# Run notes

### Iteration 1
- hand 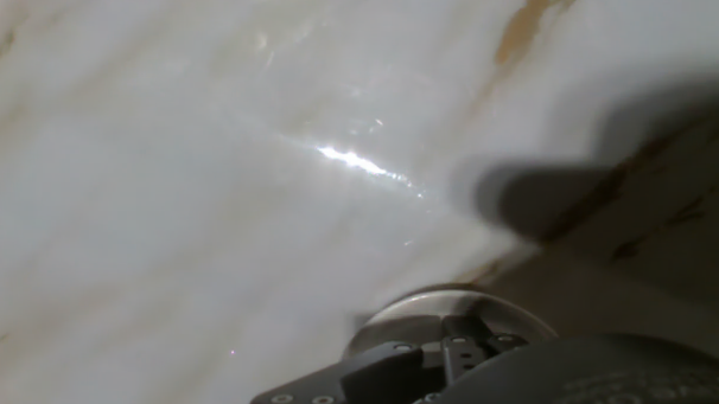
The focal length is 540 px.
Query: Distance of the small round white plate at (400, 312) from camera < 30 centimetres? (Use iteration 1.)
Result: yes

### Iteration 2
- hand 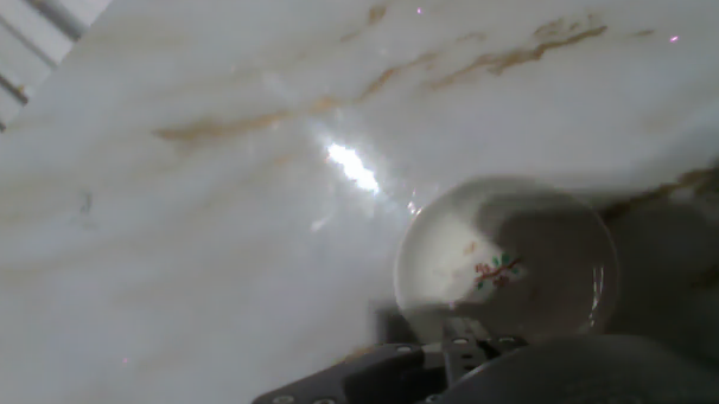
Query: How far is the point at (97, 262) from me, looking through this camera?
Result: It's about 28.5 centimetres away.

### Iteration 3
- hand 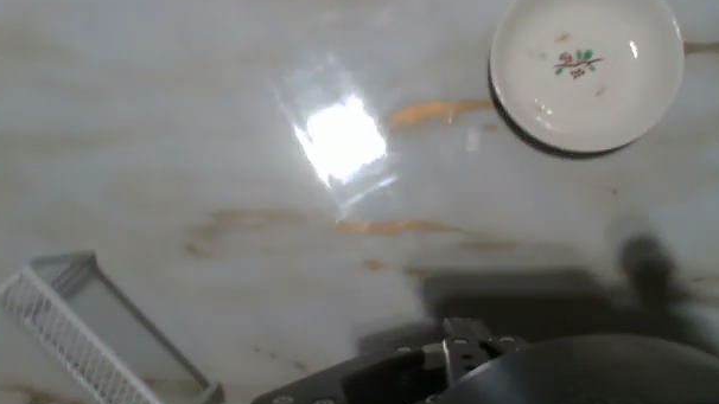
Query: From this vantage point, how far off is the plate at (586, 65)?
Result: 30.7 centimetres, roughly.
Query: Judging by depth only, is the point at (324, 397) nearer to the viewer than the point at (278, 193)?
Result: yes
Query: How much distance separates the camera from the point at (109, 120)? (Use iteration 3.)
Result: Roughly 32.4 centimetres.
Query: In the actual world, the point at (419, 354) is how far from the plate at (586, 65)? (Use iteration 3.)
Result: approx 24.0 centimetres
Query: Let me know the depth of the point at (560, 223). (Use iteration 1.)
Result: 21.3 centimetres.
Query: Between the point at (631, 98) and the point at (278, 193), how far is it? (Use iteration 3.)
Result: The distance is about 21.1 centimetres.
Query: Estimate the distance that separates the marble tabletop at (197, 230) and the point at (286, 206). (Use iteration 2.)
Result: That's roughly 4.8 centimetres.
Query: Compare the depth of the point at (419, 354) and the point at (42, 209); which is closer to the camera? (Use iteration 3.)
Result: Should be the point at (419, 354).
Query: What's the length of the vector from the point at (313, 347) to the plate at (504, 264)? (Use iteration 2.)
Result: approx 10.6 centimetres
